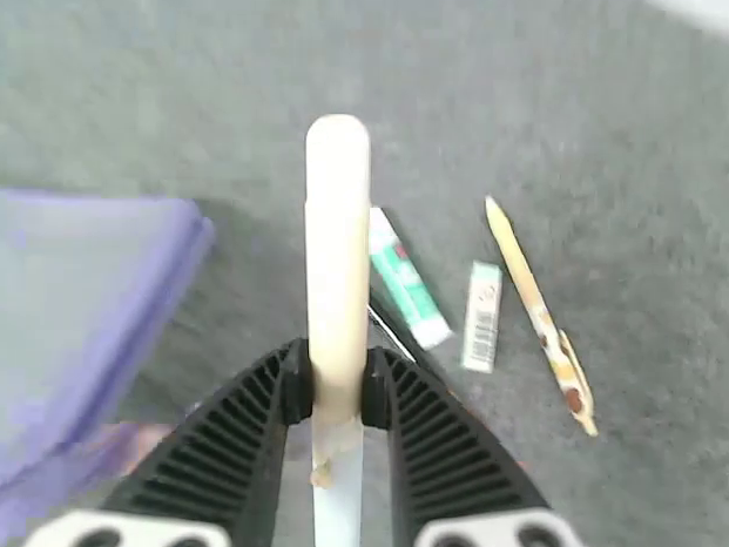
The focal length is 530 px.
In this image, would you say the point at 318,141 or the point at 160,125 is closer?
the point at 318,141

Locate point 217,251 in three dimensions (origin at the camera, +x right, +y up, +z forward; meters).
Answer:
(-0.086, 0.013, 0.312)

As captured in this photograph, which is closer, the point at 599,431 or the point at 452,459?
the point at 452,459

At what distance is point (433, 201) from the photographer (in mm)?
320

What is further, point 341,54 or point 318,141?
point 341,54

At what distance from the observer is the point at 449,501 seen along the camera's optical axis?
0.278 ft

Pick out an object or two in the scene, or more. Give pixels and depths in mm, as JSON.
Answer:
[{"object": "green-and-white tube", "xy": [405, 286], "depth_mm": 293}, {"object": "pale wooden pencil", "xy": [534, 315], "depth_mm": 304}, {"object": "pouch", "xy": [71, 297], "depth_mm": 302}]

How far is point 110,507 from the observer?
78 mm

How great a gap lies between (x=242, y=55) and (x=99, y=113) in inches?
3.61

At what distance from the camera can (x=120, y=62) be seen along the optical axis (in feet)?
1.06

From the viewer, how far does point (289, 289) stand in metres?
0.31

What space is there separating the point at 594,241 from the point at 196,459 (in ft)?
0.95

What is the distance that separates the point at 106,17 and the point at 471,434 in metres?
0.34

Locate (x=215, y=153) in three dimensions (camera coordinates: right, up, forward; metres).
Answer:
(-0.089, 0.072, 0.319)

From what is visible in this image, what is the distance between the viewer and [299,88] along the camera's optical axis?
32.6 centimetres

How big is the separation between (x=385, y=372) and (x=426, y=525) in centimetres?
4.3

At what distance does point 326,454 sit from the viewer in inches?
5.26

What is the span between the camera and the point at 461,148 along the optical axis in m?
0.33
